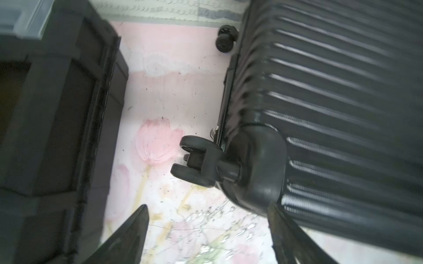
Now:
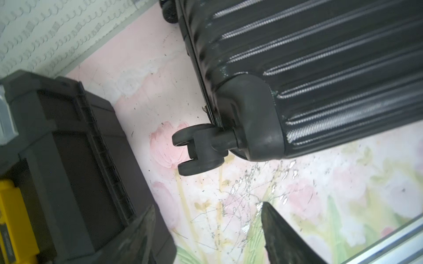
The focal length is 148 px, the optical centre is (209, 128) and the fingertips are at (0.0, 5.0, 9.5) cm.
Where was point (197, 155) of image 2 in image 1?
[201, 167]
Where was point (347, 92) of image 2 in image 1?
[337, 191]
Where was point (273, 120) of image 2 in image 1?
[278, 177]
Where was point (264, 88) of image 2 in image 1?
[283, 149]
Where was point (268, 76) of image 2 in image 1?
[289, 143]
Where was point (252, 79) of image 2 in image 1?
[277, 136]
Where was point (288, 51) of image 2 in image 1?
[311, 135]
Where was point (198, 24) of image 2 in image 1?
[255, 72]
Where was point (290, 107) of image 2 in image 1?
[295, 175]
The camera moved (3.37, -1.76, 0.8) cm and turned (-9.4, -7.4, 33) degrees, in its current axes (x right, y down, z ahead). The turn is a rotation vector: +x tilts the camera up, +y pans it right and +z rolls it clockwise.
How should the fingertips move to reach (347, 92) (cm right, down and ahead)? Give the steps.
Same point in image 1: (337, 191)
Lens distortion: small
Without the rotation = (337, 191) rotated by (9.4, 7.4, -33) degrees = (381, 78)
Disparity in x = 381 − 347 = 34 px
Pixels from centre = 381 − 209 = 172 px
Depth = (focal length × move right − pixels from centre × move ahead) / disparity = (148 × 3.37 − 172 × 0.8) / 34 = (498.76 − 137.6) / 34 = 361.16 / 34 = 10.6 cm
Right of the camera = (x − centre x) × depth / focal length = (347 − 209) × 10.6 / 148 = 9.9 cm
Down from the camera = (y − centre y) × depth / focal length = (92 − 128) × 10.6 / 148 = -2.6 cm
From the fingertips = (right, down, depth) − fingertips = (9.9, -2.6, 10.6) − (0.0, 5.0, 9.5) = (9.9, -7.6, 1.1) cm
Between the fingers? no
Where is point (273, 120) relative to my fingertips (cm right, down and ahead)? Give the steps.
Same point in image 1: (278, 177)
Lens distortion: small
Without the rotation = (278, 177) rotated by (9.4, 7.4, -33) degrees = (311, 102)
Disparity in x = 311 − 273 = 38 px
Pixels from centre = 311 − 209 = 102 px
Depth = (focal length × move right − pixels from centre × move ahead) / disparity = (148 × 3.37 − 102 × 0.8) / 38 = (498.76 − 81.6) / 38 = 417.16 / 38 = 11.0 cm
Right of the camera = (x − centre x) × depth / focal length = (273 − 209) × 11.0 / 148 = 4.8 cm
Down from the camera = (y − centre y) × depth / focal length = (120 − 128) × 11.0 / 148 = -0.6 cm
From the fingertips = (right, down, depth) − fingertips = (4.8, -0.6, 11.0) − (0.0, 5.0, 9.5) = (4.8, -5.6, 1.5) cm
Between the fingers? no
